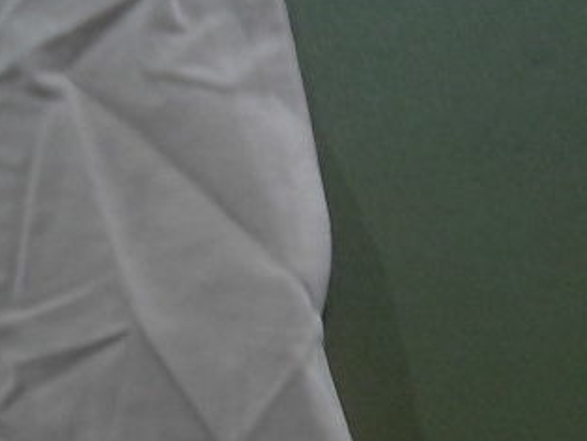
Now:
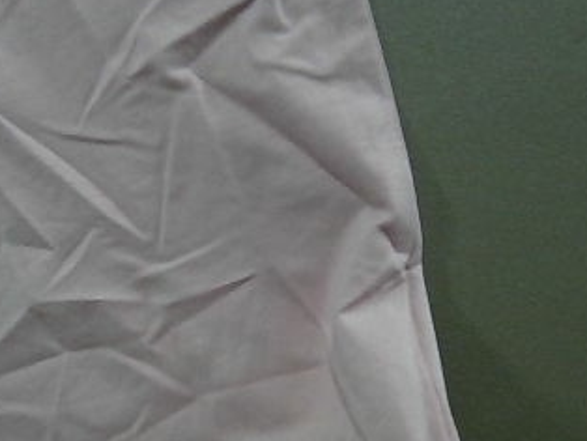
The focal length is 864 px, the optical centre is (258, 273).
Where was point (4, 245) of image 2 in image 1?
out of view
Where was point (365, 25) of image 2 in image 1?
[280, 31]
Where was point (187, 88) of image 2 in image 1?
[60, 98]
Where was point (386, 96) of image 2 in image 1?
[302, 118]
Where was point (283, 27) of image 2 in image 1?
[179, 27]
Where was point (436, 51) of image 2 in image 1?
[364, 67]
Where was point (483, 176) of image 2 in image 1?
[416, 221]
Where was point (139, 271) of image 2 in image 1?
out of view
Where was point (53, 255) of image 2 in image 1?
out of view
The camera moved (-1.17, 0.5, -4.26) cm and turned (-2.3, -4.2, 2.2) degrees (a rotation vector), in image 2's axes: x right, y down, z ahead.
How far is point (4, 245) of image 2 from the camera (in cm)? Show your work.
In image 1: out of view, so can't triangulate
Estimated depth ≈ 23.5 cm
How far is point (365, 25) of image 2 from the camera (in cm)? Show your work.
In image 1: (280, 31)
Lens distortion: small
Corrected for the turn = (280, 31) rotated by (2.3, 4.2, -2.2) degrees = (334, -10)
Parallax in y = -10 - 25 = -35 px
Pixels from centre = -10 - 273 = -283 px
Depth = (focal length · move down - pixels from centre · move ahead) / parallax = (864 · 0.5 - (-283) · (-4.26)) / (-35) = (432 - 1205.58) / (-35) = -773.58 / (-35) = 22.1 cm
